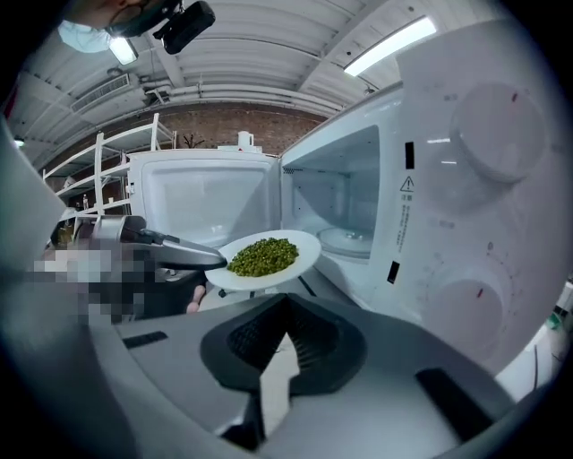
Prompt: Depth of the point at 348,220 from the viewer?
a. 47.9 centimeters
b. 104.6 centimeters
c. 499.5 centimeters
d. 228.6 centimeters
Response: a. 47.9 centimeters

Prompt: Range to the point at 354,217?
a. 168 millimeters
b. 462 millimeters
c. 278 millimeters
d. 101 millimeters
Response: b. 462 millimeters

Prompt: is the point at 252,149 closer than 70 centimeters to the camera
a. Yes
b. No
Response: b. No

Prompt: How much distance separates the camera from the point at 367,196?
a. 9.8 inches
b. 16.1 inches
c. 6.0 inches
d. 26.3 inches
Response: b. 16.1 inches

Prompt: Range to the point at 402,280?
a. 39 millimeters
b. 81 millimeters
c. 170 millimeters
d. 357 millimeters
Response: b. 81 millimeters

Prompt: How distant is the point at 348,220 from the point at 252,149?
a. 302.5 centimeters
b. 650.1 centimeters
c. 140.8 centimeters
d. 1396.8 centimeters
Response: c. 140.8 centimeters

